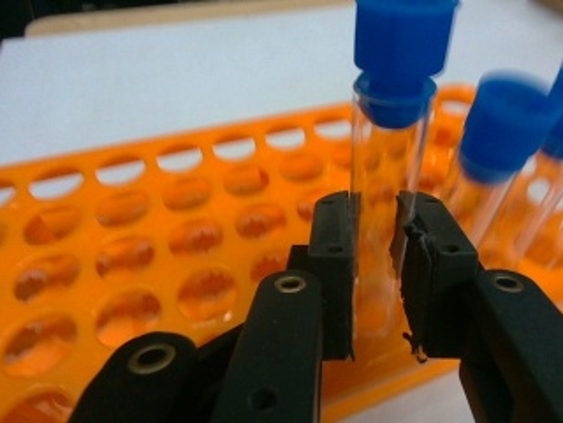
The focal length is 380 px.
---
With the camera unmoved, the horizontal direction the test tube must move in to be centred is left.
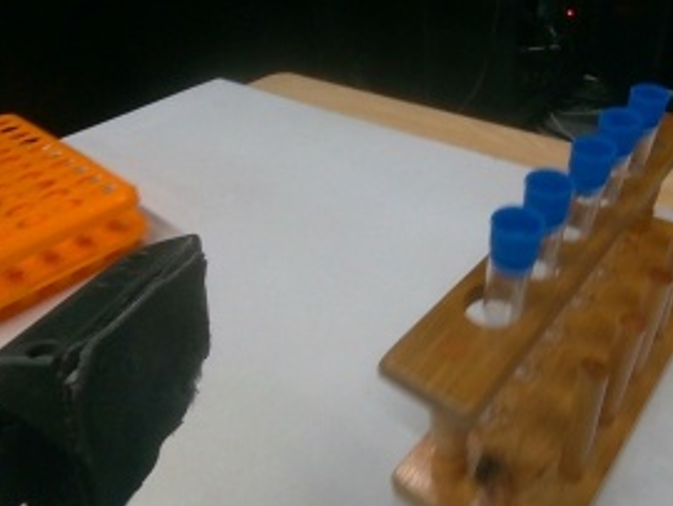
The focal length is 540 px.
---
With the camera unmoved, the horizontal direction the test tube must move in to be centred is left.
